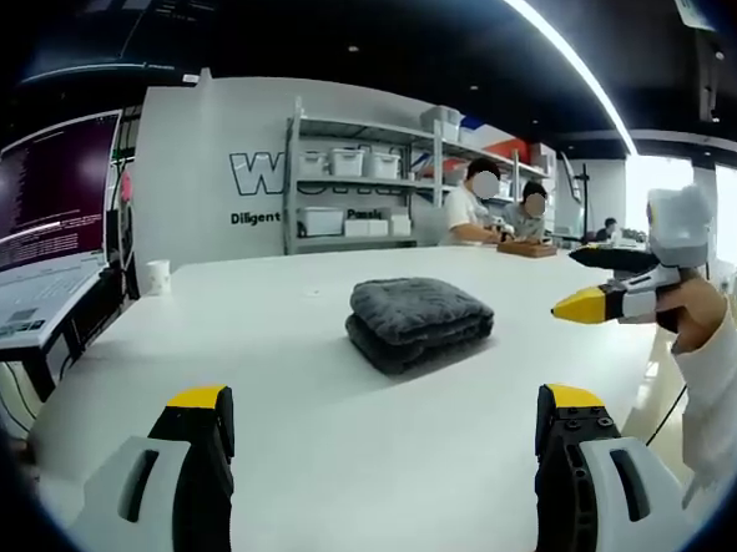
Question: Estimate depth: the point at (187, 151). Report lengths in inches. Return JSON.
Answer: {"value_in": 78.3}

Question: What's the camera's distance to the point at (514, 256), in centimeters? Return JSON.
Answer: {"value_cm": 121.1}

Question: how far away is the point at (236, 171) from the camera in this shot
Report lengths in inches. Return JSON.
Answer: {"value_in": 91.4}

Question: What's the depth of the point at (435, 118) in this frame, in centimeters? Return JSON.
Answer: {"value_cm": 264.5}

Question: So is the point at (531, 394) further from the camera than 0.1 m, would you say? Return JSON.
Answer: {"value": true}

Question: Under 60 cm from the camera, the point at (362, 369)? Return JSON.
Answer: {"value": true}

